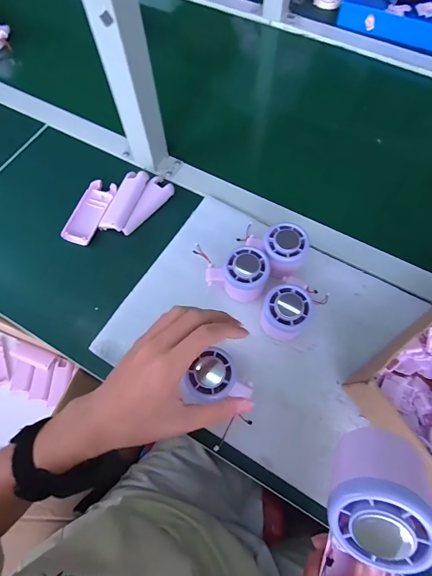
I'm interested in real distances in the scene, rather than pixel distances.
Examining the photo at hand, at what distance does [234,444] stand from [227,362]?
9.7cm

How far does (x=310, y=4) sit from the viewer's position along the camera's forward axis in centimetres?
72.1

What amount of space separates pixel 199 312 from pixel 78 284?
0.243m

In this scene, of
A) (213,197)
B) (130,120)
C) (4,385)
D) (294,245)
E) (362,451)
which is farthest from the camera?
(4,385)

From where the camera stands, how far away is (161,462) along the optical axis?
518 millimetres

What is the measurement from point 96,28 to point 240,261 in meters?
0.293

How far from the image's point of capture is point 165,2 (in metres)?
0.766

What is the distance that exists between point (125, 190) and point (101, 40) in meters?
0.182

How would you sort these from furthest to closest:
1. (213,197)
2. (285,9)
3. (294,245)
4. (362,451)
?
1. (285,9)
2. (213,197)
3. (294,245)
4. (362,451)

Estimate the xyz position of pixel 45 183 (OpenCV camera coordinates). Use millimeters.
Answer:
(-327, -200, 643)

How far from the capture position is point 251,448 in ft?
1.226

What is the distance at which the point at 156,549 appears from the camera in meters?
0.349

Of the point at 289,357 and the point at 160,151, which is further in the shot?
the point at 160,151

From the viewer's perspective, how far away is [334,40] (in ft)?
2.225

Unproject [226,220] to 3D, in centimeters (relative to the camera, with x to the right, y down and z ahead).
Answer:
(1.5, -9.7, 48.4)

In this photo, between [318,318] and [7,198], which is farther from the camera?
[7,198]

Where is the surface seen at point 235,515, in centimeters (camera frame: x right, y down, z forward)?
(3.1, 35.6, 52.7)

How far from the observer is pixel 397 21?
649 mm

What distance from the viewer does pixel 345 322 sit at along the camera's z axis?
1.404ft

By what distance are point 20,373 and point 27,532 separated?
41.4cm

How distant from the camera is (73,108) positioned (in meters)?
1.839

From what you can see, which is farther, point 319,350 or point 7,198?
point 7,198

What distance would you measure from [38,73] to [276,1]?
1.441 m
